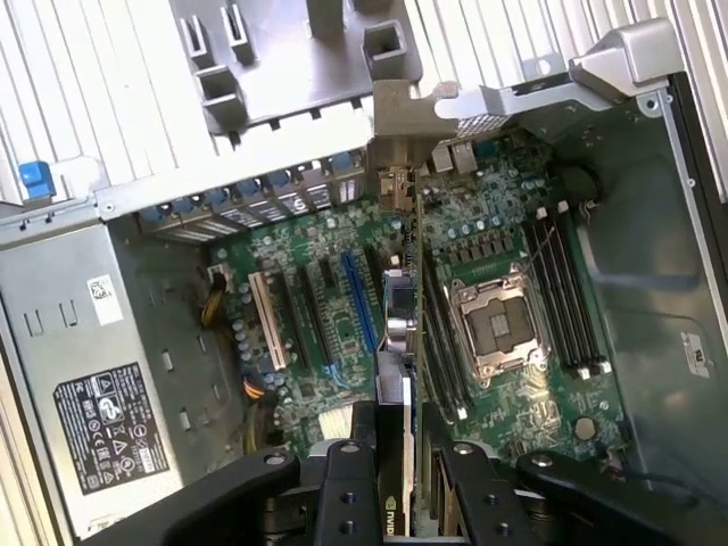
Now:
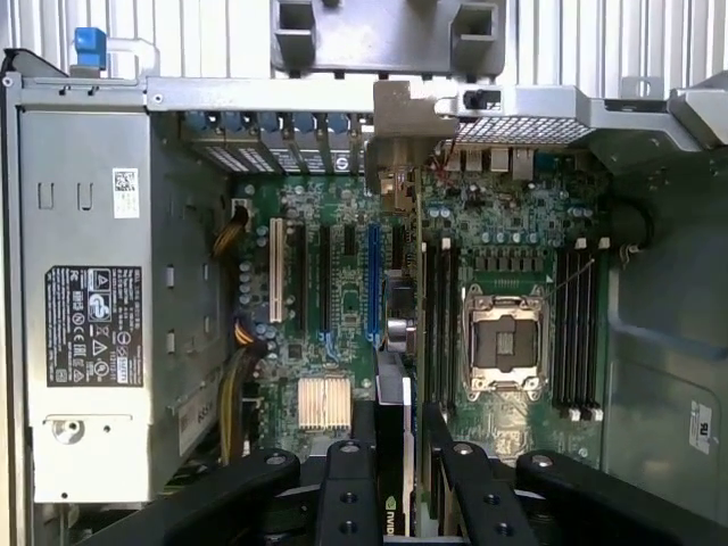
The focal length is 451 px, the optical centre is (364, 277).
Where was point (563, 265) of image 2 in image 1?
[532, 237]
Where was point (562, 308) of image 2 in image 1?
[543, 277]
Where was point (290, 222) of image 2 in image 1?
[268, 272]
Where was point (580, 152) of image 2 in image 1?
[514, 130]
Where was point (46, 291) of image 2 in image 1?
[58, 409]
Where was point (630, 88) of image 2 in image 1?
[531, 69]
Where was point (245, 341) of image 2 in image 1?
[256, 396]
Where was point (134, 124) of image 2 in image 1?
[95, 236]
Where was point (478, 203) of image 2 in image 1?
[435, 203]
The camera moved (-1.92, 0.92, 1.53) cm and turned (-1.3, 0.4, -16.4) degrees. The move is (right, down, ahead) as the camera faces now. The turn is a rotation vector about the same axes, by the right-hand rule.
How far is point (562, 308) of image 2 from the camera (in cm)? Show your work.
In image 1: (543, 277)
Lens distortion: small
Corrected for the turn = (543, 277) rotated by (1.3, -0.4, 16.4) degrees = (533, 317)
Disparity in x = 533 - 562 = -29 px
Pixels from centre = 533 - 364 = 169 px
Depth = (focal length * move right - pixels from centre * move ahead) / disparity = (451 * (-1.92) - 169 * 1.53) / (-29) = (-865.92 - 258.57) / (-29) = -1124.49 / (-29) = 38.8 cm
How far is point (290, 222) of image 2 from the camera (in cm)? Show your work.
In image 1: (268, 272)
Lens distortion: small
Corrected for the turn = (268, 272) rotated by (1.3, -0.4, 16.4) degrees = (271, 234)
Disparity in x = 271 - 290 = -19 px
Pixels from centre = 271 - 364 = -93 px
Depth = (focal length * move right - pixels from centre * move ahead) / disparity = (451 * (-1.92) - (-93) * 1.53) / (-19) = (-865.92 - (-142.29)) / (-19) = -723.63 / (-19) = 38.1 cm
